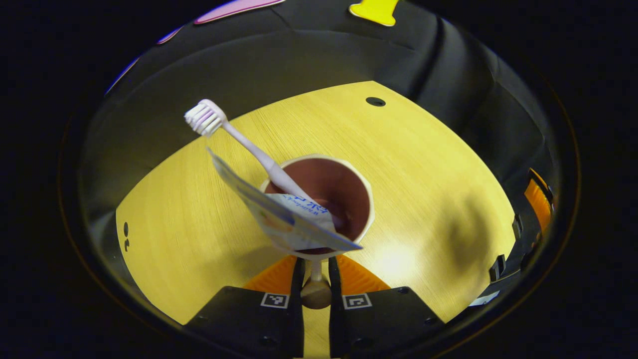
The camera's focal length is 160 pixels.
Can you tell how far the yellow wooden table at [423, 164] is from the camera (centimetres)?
24.3

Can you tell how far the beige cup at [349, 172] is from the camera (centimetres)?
10.8

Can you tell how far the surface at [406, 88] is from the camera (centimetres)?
45.9

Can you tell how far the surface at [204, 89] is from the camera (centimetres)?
17.9

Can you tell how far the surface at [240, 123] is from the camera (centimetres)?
30.4

